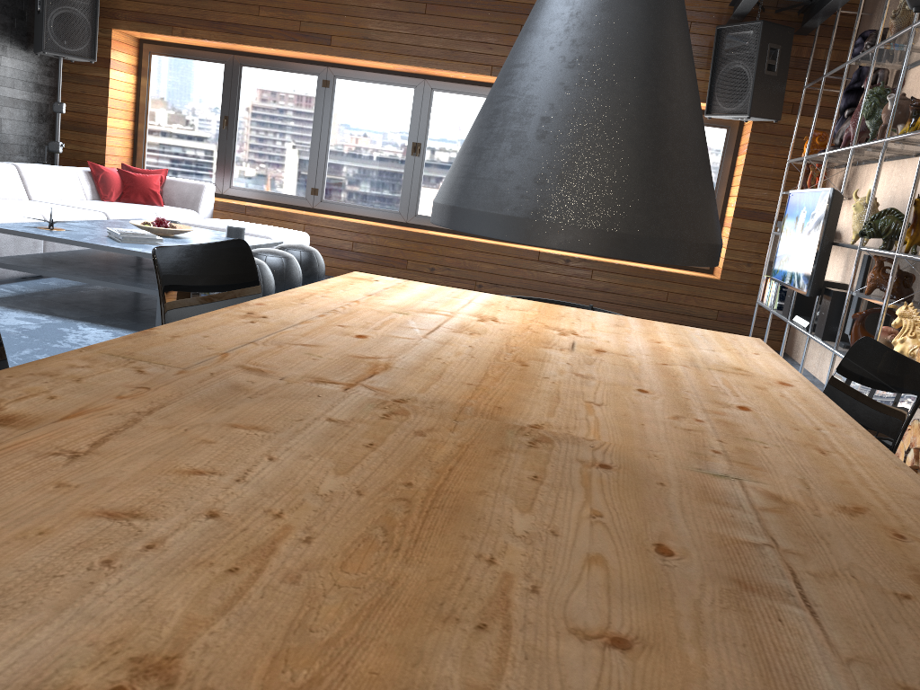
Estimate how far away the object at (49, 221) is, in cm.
458.1
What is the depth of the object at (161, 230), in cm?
511.8
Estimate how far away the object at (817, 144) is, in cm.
591.0
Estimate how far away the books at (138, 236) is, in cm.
464.1
